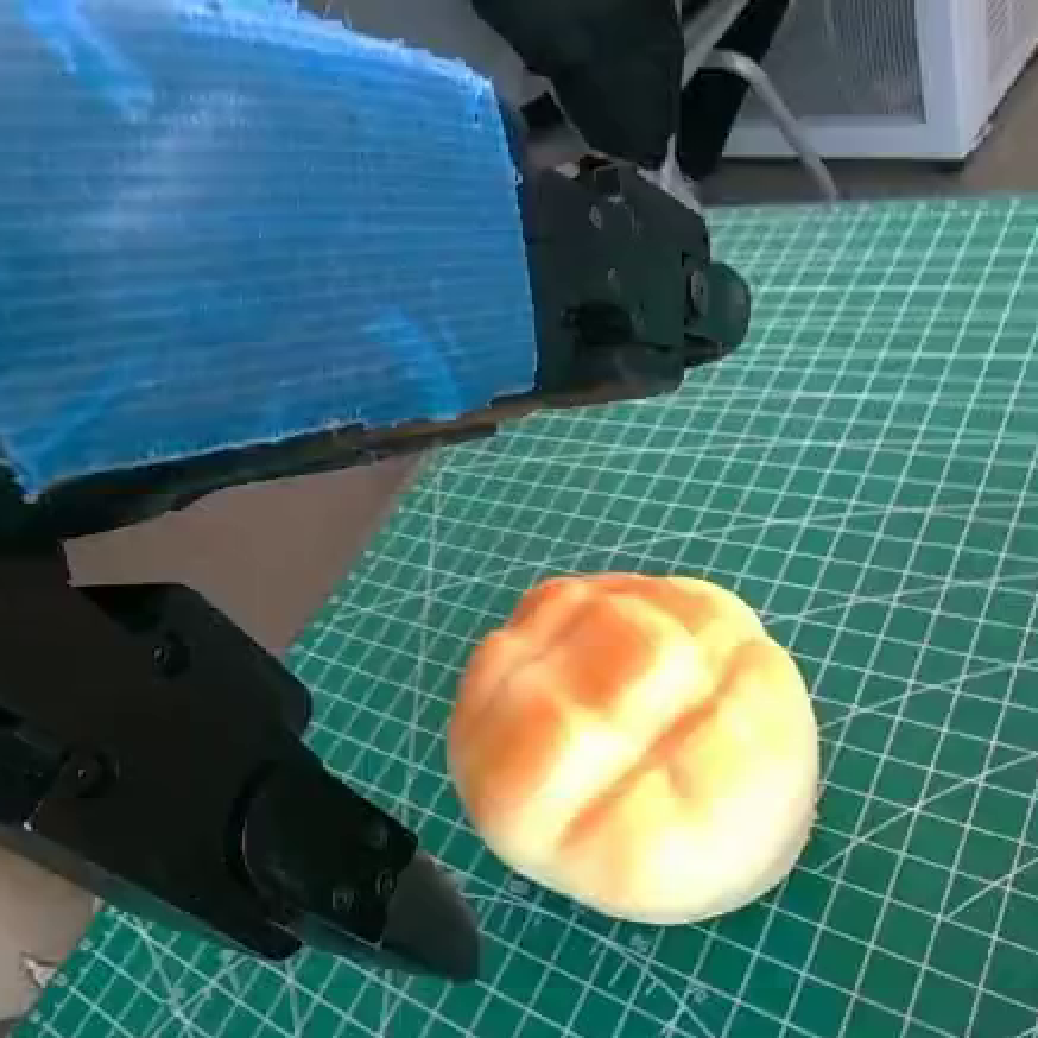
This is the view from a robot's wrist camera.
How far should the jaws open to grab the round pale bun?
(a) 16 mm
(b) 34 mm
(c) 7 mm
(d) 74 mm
(d)
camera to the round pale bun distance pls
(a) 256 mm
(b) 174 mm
(b)
